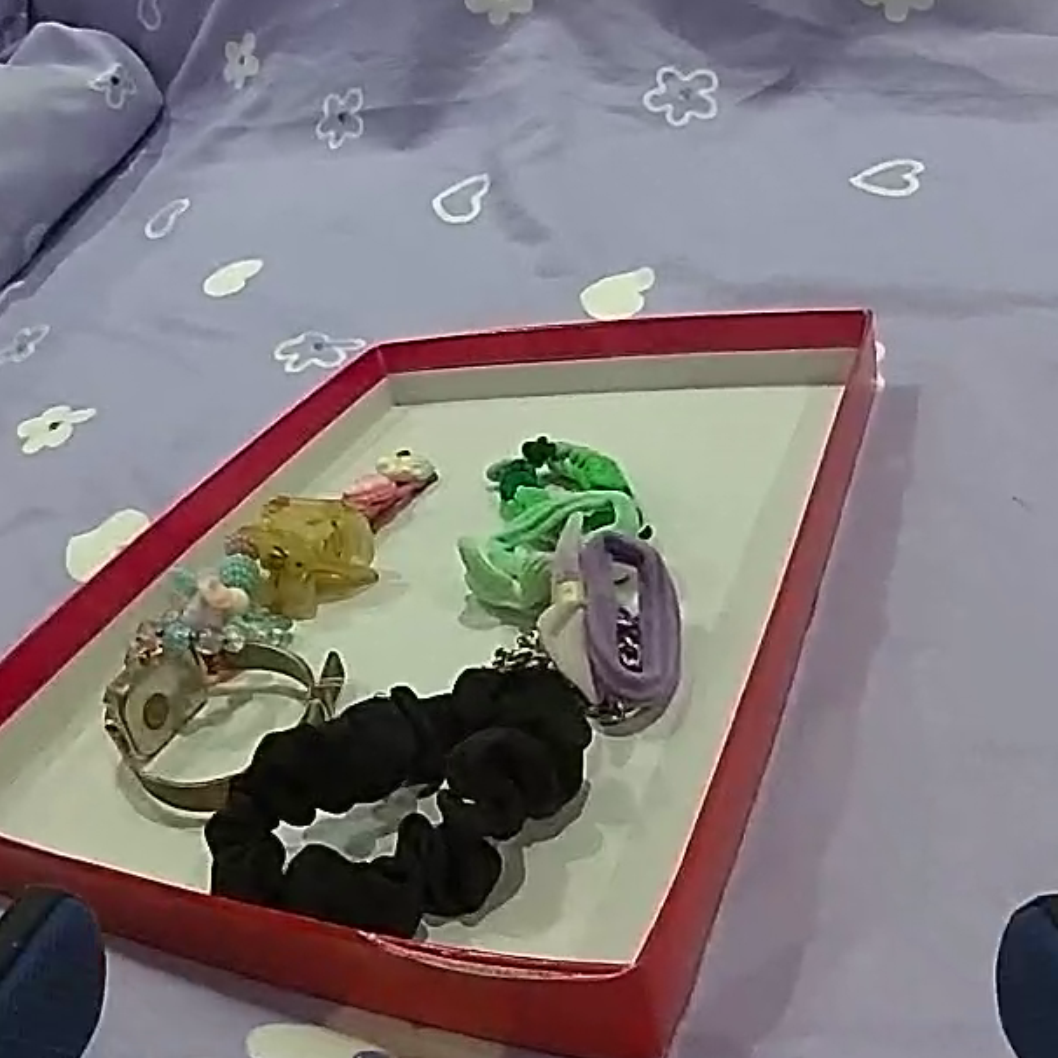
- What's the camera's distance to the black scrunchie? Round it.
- 22 cm
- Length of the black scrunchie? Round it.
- 8 cm
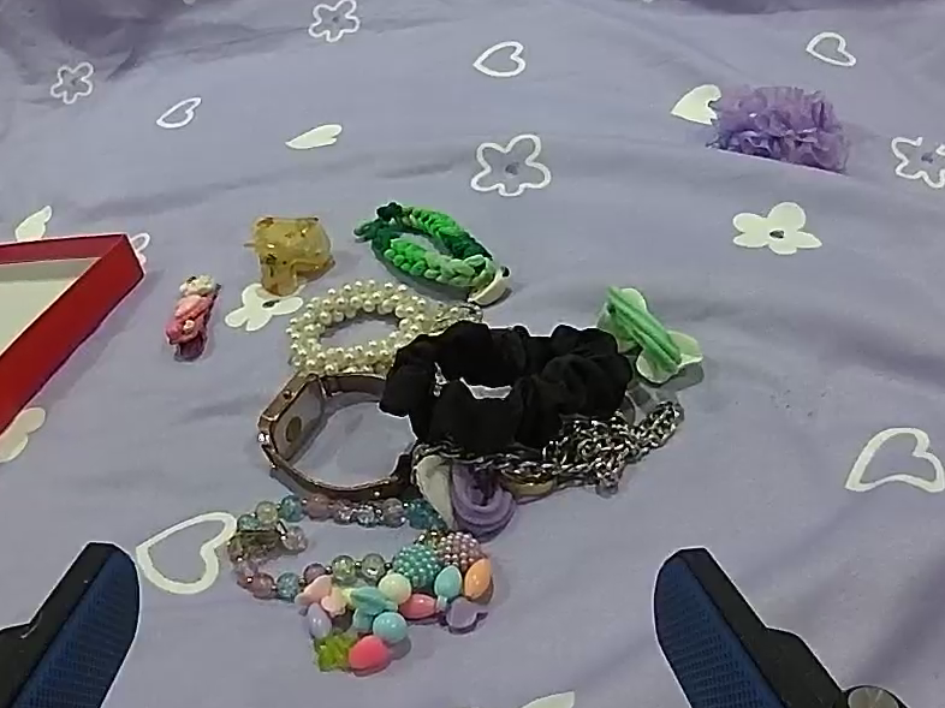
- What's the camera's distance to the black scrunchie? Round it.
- 25 cm
